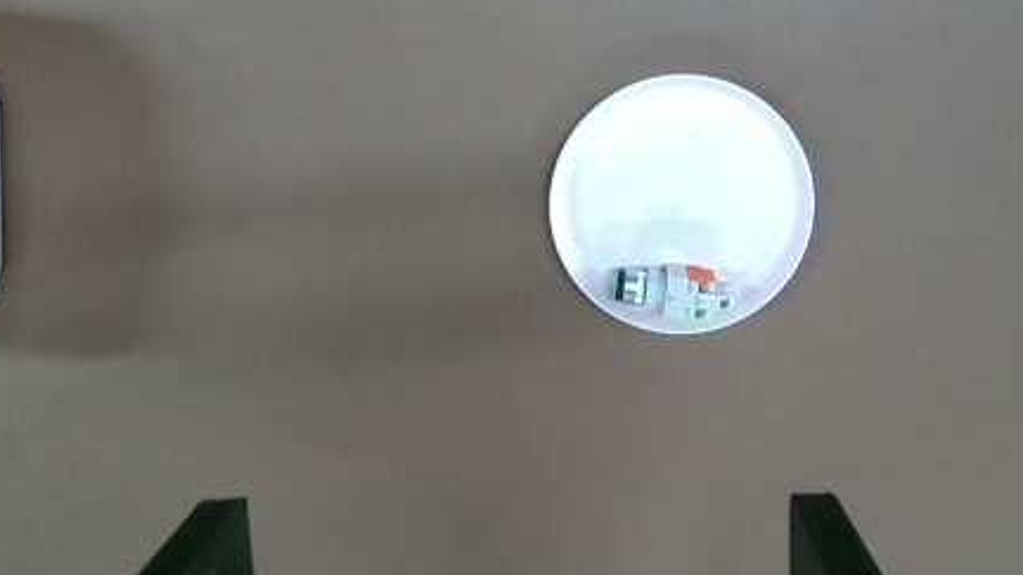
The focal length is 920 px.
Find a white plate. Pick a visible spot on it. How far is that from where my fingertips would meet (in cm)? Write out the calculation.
Where the fingertips would meet: at (520, 514), depth ≈ 16.4 cm
White plate: at (680, 204), depth ≈ 65.8 cm
Forward = object depth - fingertip depth = 65.8 - 16.4 = 49.4 cm
Right of the fingertips ≈ 8.2 cm
Down from the fingertips ≈ -4.3 cm
Total distance = √(forward² + right² + down²) = √(49.4² + 8.2² + (-4.3)²) = 50.3 cm
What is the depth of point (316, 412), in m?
0.693
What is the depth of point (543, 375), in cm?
68.3
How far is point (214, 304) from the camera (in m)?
0.682
